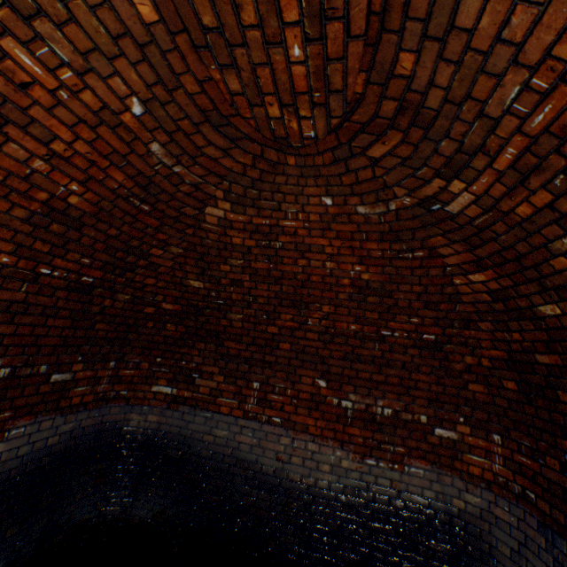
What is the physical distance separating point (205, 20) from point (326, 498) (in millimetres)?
4204

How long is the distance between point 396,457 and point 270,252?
269cm

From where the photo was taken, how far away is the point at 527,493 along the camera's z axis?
2506mm

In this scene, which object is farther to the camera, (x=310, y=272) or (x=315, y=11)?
(x=310, y=272)

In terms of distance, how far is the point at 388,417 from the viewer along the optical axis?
3252 millimetres

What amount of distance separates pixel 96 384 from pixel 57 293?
132cm

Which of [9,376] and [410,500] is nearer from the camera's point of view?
[9,376]

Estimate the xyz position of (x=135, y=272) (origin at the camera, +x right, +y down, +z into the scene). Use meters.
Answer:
(-1.65, -0.12, 3.17)

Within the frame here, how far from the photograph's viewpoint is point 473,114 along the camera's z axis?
4.68 ft

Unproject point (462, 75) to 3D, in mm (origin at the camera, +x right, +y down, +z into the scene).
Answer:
(819, -953, 1301)

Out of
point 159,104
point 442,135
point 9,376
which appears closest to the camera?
point 442,135

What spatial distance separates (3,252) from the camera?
6.70 ft

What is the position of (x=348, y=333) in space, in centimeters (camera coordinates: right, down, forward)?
(76, 59, 333)

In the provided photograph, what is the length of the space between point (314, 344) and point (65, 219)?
8.93 ft

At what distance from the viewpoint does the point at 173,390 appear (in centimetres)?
378

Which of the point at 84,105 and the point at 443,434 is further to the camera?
the point at 443,434

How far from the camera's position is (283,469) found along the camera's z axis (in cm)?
338

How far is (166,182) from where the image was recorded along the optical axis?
7.97 ft

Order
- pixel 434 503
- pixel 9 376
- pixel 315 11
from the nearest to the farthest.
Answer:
pixel 315 11 < pixel 9 376 < pixel 434 503

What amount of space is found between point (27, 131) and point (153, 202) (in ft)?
3.25

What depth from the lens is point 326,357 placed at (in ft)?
11.3

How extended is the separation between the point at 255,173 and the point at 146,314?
2.33 metres

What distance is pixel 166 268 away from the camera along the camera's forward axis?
3.36 meters
